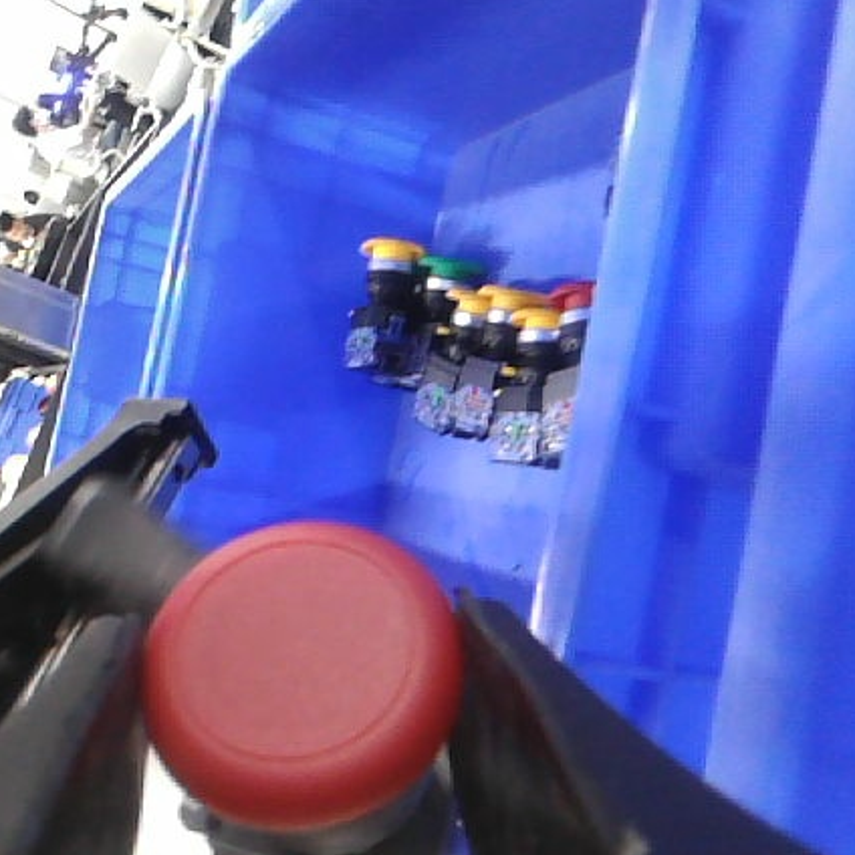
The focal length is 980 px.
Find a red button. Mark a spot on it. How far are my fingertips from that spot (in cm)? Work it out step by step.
Where the fingertips would meet: at (301, 683), depth ≈ 11.7 cm
Red button: at (305, 670), depth ≈ 10.2 cm
Forward = object depth − fingertip depth = 10.2 − 11.7 = -1.5 cm
Right of the fingertips ≈ 0.0 cm
Down from the fingertips ≈ -0.5 cm
Total distance = √(forward² + right² + down²) = √((-1.5)² + 0.0² + (-0.5)²) = 1.6 cm
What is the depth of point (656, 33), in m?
0.201
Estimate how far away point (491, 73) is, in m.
0.492
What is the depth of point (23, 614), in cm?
18.8
